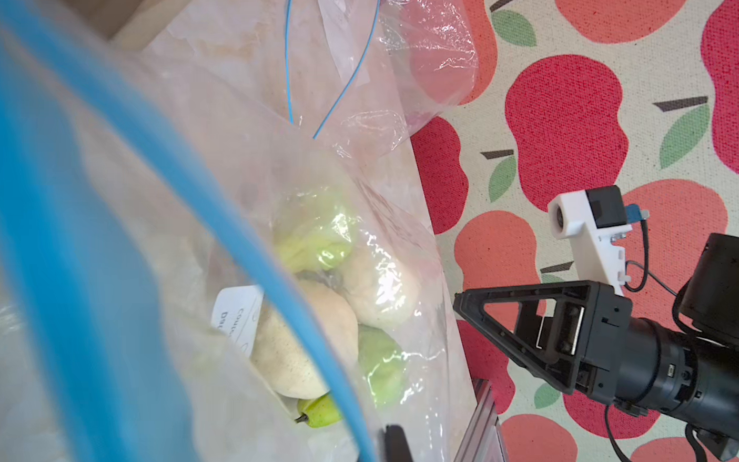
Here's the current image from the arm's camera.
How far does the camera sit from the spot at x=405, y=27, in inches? 18.5 inches.
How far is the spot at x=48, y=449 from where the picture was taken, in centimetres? 17.0 centimetres.
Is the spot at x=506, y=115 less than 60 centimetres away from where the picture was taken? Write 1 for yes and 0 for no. 1
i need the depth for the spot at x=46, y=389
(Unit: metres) 0.173 metres.
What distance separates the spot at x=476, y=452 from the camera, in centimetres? 53.8 centimetres.
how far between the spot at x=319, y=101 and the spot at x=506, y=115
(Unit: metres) 0.269 metres.
